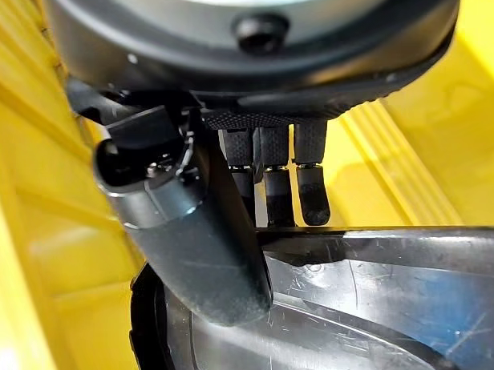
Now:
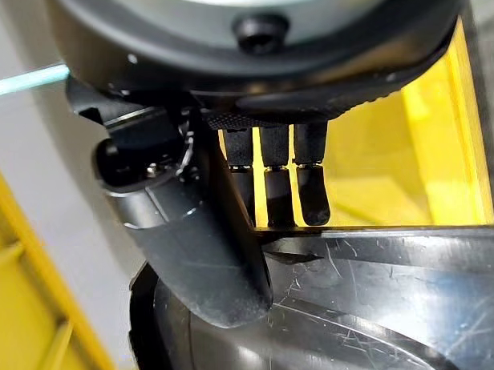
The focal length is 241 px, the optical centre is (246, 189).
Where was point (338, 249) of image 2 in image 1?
moved
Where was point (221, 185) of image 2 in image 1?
on the gripper
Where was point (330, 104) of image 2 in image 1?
on the gripper
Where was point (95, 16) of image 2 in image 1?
on the gripper
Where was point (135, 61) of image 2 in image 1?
on the gripper
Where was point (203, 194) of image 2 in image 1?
on the gripper
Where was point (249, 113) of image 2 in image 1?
on the gripper
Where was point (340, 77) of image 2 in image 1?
on the gripper
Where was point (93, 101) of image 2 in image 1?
on the gripper
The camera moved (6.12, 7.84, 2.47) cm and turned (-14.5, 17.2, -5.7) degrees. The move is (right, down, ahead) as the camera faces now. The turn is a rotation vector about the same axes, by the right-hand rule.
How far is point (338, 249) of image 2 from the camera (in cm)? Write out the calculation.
In image 1: it moved, so can't triangulate
Estimated depth ≈ 9.8 cm
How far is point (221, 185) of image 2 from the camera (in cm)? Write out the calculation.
In image 1: it moves with the camera, so can't triangulate
Estimated depth ≈ 6.7 cm
